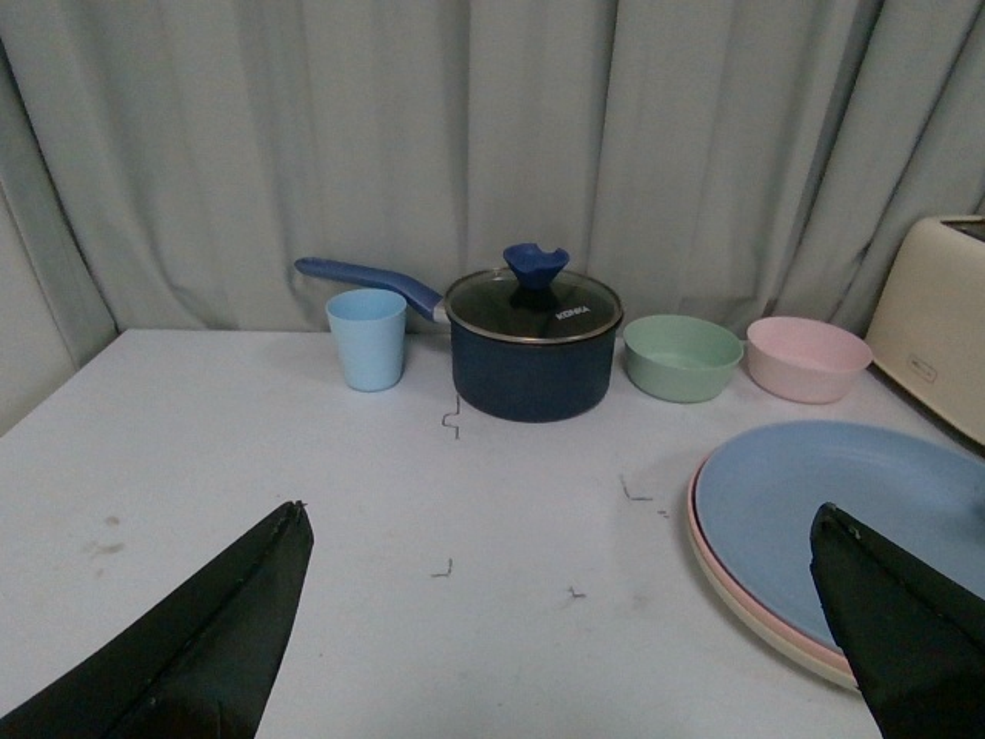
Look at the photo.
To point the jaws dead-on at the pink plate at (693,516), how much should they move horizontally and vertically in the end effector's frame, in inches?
It's 5.1 in right and 8.8 in down.
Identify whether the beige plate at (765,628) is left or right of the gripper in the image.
Right, judging by the image.
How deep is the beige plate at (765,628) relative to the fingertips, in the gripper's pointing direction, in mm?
153 mm or so.
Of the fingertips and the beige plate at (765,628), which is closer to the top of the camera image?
The fingertips are closer to the top edge than the beige plate at (765,628).
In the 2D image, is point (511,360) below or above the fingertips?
Point (511,360) appears above the fingertips in the 2D image.
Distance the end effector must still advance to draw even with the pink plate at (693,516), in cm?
I'd say 23.9 cm.
